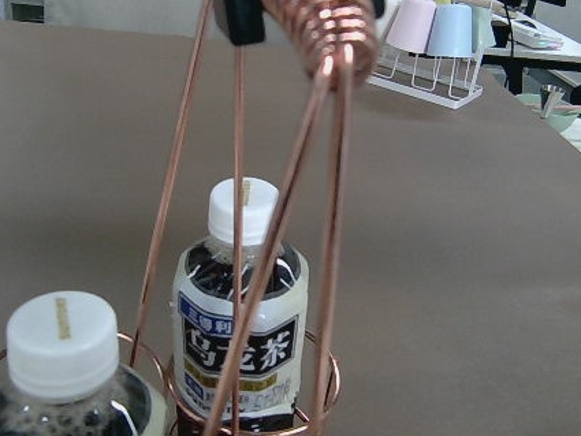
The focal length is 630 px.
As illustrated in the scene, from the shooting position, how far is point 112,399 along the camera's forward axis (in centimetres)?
19.7

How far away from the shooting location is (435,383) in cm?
48.9

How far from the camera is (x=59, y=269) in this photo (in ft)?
1.837

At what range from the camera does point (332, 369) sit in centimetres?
47.5

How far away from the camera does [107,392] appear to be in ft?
0.645

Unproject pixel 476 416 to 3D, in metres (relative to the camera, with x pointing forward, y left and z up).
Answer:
(0.464, -0.136, -0.145)

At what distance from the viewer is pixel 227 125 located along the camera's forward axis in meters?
0.901

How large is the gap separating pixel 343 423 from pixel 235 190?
0.255 m

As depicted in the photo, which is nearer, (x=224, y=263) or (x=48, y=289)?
(x=224, y=263)

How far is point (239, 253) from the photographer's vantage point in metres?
0.251

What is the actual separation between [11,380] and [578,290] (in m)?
0.571

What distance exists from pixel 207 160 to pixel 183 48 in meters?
0.507

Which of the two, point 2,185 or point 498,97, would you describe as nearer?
point 2,185

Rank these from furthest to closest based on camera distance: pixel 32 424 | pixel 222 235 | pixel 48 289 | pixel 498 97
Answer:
pixel 498 97 → pixel 48 289 → pixel 222 235 → pixel 32 424

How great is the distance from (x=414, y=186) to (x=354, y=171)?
0.079 meters

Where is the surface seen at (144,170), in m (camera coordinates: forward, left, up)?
(0.747, 0.173, 0.057)

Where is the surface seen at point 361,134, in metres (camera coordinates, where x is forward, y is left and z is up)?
(0.929, -0.105, 0.123)

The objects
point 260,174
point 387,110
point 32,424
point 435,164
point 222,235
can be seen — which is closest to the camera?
point 32,424

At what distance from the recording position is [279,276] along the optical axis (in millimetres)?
272

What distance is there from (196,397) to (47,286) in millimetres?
299

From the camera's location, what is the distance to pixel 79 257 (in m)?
0.580

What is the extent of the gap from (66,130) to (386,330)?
1.684 ft
